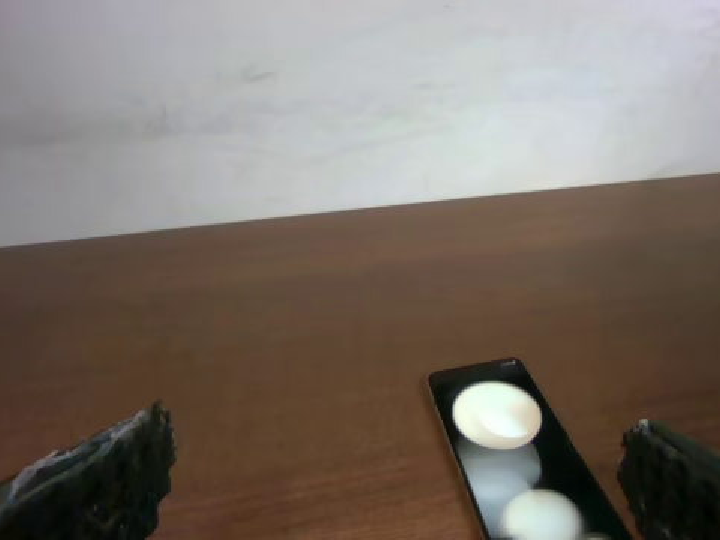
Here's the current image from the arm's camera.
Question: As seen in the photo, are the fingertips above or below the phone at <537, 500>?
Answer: above

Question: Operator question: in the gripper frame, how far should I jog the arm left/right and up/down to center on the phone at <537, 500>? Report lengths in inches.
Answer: right 2.8 in; down 6.0 in

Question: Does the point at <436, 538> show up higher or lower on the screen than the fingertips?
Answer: lower

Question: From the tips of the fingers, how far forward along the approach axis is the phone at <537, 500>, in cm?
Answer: 10.8 cm

